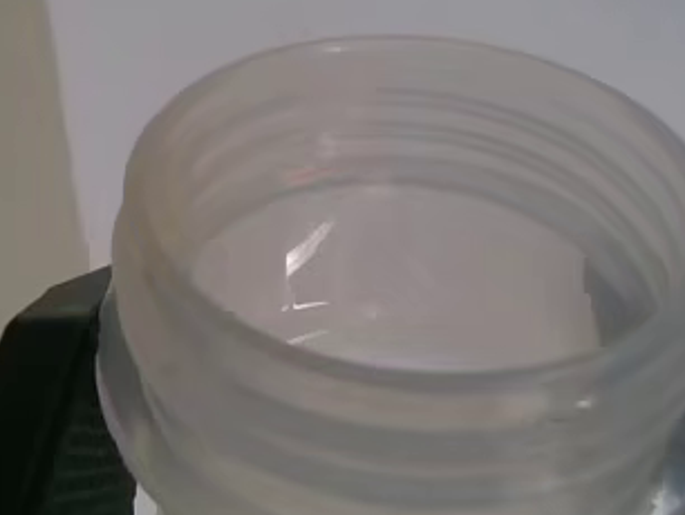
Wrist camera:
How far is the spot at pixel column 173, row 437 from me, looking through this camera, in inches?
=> about 2.9 inches
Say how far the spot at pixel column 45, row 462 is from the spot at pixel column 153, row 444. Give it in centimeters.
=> about 1.2 centimeters
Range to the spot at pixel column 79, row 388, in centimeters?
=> about 7.0 centimeters
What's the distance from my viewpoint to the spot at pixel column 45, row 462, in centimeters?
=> about 6.4 centimeters
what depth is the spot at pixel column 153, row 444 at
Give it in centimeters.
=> about 7.4 centimeters
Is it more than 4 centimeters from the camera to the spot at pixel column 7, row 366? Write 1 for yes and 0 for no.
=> 1
